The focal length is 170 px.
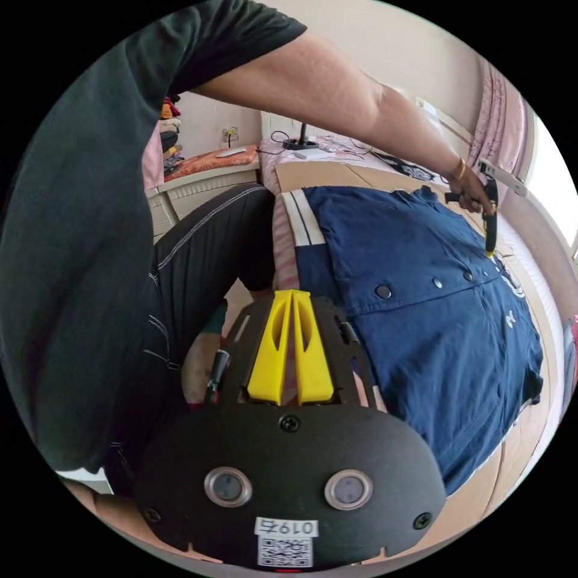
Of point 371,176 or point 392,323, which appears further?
point 371,176

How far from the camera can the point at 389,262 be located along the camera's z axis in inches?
10.03

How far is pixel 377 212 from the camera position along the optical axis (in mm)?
338

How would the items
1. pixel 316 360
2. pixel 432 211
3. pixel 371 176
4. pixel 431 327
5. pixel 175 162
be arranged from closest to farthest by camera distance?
pixel 316 360
pixel 431 327
pixel 432 211
pixel 371 176
pixel 175 162

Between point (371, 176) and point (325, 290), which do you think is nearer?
point (325, 290)

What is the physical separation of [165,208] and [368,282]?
129.7 cm

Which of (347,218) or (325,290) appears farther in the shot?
(347,218)

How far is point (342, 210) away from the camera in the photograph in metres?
0.332

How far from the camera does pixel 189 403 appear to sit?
12.75 inches

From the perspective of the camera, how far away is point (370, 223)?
0.314 meters

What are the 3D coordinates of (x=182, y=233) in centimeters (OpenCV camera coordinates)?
(-27.3, -15.3, 36.3)

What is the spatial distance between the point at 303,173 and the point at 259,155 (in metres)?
0.577

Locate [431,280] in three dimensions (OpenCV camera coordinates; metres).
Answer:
(0.244, -0.024, 0.232)

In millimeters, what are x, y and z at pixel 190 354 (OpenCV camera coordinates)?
(-264, 158, 389)

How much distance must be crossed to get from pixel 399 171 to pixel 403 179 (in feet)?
0.863

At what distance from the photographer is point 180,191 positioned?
822 mm

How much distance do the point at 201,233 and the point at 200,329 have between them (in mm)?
250

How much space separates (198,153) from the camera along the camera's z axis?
1025mm

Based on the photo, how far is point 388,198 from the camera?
38.8 centimetres

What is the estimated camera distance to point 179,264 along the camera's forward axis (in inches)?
14.04

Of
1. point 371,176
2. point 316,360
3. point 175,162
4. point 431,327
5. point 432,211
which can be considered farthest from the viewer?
point 175,162

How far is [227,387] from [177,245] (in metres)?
0.418

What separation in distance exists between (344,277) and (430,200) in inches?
21.19
